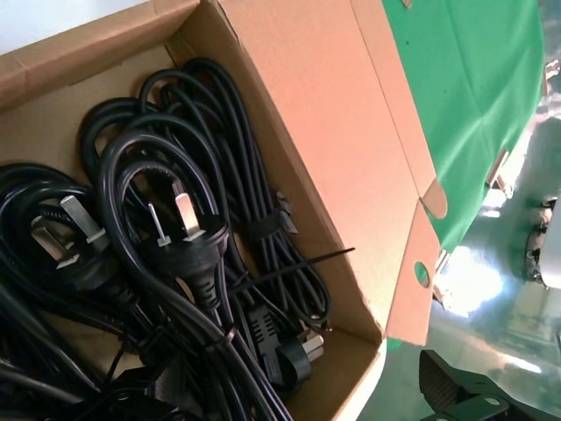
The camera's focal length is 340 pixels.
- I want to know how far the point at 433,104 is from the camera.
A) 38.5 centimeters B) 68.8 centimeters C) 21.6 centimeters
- A
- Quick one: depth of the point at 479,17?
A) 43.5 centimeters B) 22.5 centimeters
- A
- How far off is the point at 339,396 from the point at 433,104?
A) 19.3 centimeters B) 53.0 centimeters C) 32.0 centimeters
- C
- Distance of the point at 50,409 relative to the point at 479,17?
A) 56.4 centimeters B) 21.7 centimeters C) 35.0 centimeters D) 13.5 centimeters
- A
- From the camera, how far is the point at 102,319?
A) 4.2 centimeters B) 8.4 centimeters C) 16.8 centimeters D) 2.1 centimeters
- C
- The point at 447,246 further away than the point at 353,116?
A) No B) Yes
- B
